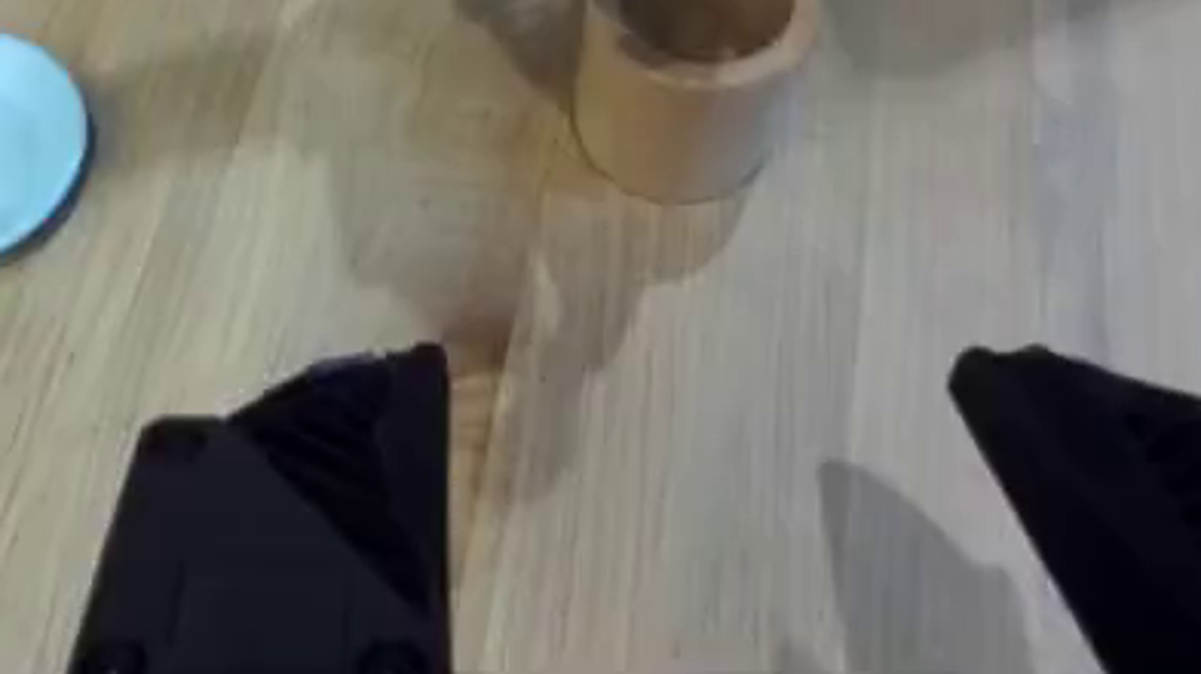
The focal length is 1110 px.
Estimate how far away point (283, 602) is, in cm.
14.7
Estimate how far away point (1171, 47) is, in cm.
33.4
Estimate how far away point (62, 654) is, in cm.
27.3
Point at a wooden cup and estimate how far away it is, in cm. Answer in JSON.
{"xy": [709, 1], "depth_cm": 31.2}
